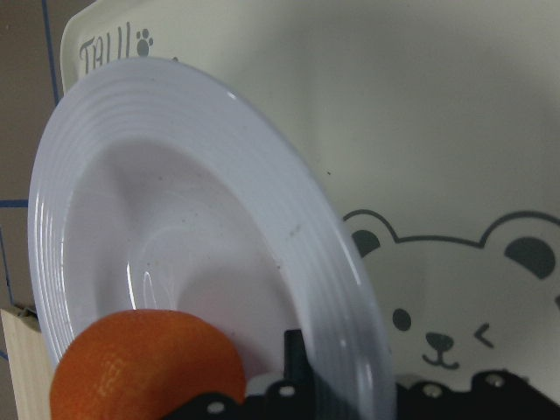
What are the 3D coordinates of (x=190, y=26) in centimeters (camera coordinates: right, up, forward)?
(-5.7, 11.5, 25.5)

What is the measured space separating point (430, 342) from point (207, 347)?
0.323ft

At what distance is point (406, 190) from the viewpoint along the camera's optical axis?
0.180 meters

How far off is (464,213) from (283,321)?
86 mm

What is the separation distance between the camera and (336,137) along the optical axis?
19.9 centimetres

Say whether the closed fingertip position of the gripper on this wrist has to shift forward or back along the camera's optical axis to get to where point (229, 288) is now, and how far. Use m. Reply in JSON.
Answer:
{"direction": "forward", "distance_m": 0.023}

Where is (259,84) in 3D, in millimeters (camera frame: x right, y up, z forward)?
(-12, 70, 225)

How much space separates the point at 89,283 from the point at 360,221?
0.147 m

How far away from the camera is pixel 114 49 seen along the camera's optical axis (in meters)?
0.310

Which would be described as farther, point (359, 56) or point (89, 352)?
point (359, 56)

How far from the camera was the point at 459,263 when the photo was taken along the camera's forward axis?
6.69 inches

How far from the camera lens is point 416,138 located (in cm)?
17.5

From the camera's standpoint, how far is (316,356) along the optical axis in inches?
4.71

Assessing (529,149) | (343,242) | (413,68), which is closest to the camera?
(343,242)

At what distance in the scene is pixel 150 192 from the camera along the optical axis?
0.183m

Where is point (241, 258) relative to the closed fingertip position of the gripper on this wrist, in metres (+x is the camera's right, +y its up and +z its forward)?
(-0.029, 0.037, 0.014)

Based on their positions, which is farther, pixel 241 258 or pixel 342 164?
pixel 342 164

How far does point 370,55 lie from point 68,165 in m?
0.146

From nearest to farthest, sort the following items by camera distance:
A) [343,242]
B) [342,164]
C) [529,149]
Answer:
[343,242], [529,149], [342,164]

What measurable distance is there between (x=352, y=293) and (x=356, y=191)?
0.090 meters

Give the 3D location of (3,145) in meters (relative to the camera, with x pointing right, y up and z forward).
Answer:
(-0.344, 0.080, 0.501)

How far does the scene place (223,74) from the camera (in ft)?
0.793

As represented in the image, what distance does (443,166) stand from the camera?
0.555 feet

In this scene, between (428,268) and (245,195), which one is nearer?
(245,195)

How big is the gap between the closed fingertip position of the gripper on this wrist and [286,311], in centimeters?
2.0

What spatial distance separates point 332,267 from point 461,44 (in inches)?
4.23

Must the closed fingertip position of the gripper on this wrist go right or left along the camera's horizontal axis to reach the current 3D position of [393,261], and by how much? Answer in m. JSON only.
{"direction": "right", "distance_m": 0.040}
